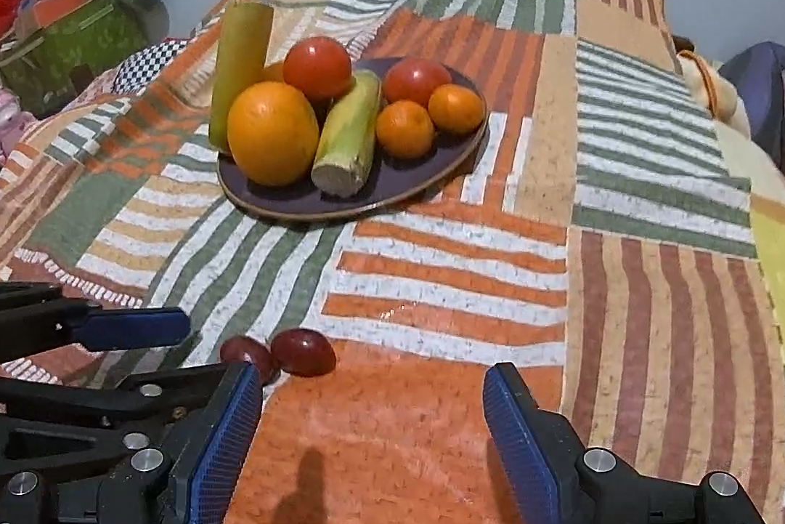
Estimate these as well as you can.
**Question:** Reading the picture like a line of English text, which of the small orange at pixel (457, 110) or the big orange at pixel (271, 127) would you reach last? Answer in JSON.
**Answer:** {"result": "the small orange"}

**Question:** In a left-right mirrored copy of the photo, which side of the big orange at pixel (271, 127) is the small orange at pixel (457, 110) on, right or left? Answer in JSON.
**Answer:** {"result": "left"}

